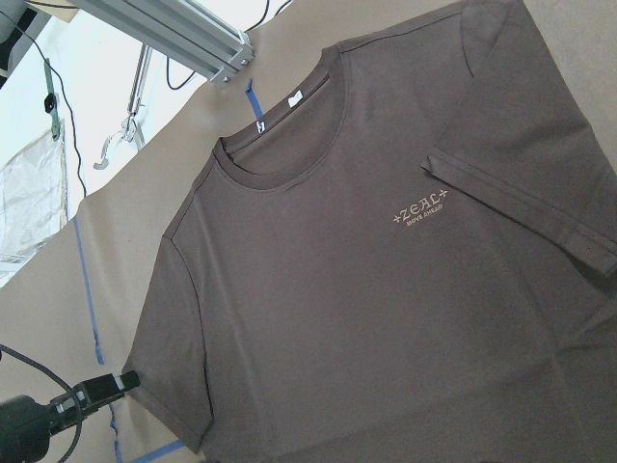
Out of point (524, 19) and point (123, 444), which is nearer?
point (524, 19)

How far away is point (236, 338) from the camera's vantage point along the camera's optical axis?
505mm

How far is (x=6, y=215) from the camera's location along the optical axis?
3.801 ft

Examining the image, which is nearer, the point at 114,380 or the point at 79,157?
the point at 114,380

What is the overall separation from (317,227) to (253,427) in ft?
0.738

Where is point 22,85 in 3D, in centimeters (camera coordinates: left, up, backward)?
(79.1, 39.9, -122.4)

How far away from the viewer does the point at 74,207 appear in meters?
0.969

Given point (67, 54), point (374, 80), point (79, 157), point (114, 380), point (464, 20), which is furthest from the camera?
point (67, 54)

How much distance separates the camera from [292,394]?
45.3 cm

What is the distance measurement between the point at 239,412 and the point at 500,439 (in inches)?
10.66

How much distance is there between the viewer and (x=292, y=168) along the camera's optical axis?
0.493 meters

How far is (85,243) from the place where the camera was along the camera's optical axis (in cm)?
71.3

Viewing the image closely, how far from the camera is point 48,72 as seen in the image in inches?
44.52

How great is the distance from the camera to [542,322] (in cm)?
33.6

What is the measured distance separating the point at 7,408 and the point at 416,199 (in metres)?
0.447

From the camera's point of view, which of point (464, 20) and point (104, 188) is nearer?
point (464, 20)

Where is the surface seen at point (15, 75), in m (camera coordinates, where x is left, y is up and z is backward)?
(0.834, 0.438, -1.260)

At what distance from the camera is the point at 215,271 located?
21.21 inches

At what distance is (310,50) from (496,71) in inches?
8.27

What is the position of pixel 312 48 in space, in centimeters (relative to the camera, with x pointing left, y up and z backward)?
(-0.3, 20.4, -50.0)

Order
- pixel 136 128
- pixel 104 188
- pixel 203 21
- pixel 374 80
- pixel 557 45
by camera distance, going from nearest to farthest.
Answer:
pixel 557 45, pixel 374 80, pixel 203 21, pixel 104 188, pixel 136 128

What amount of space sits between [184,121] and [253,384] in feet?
1.178

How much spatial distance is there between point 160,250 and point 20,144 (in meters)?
0.839
